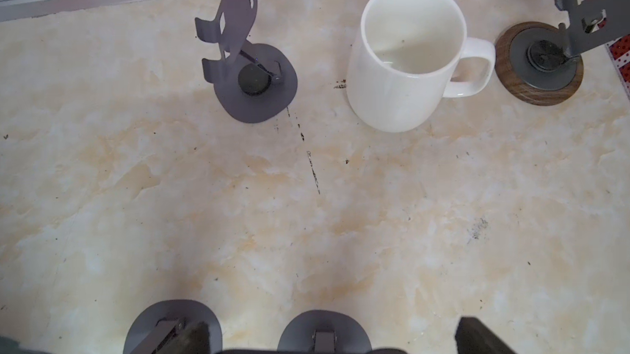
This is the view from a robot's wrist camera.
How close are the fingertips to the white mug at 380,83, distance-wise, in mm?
178
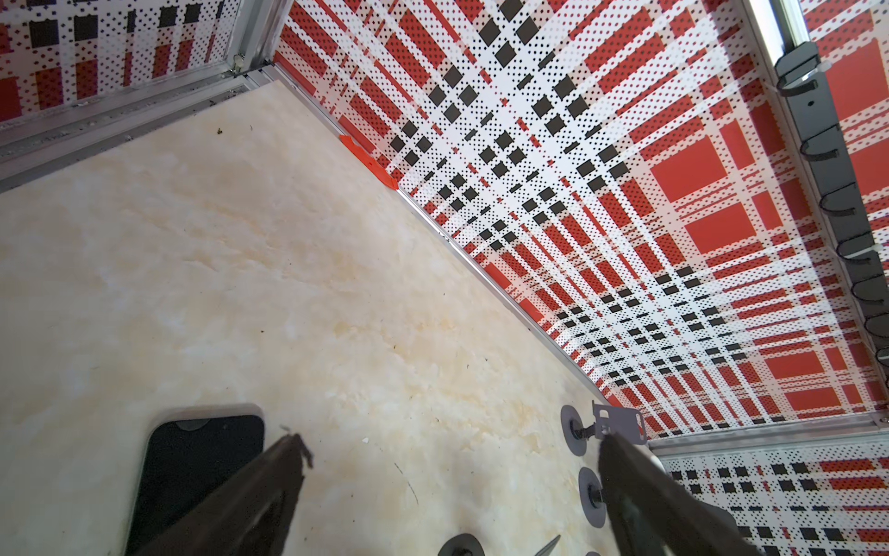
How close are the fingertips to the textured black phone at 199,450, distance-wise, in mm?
233
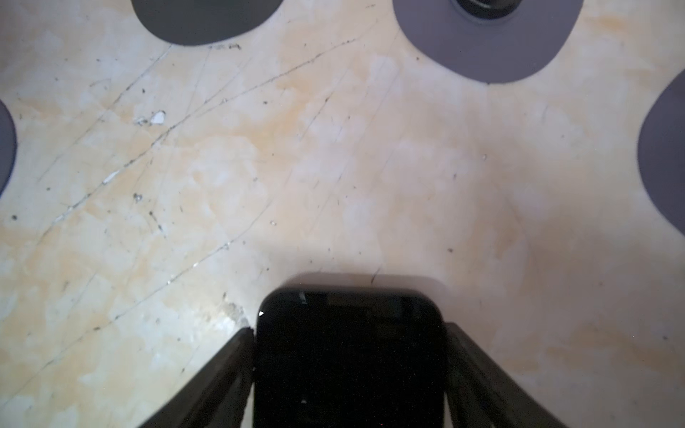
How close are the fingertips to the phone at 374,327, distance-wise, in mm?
16
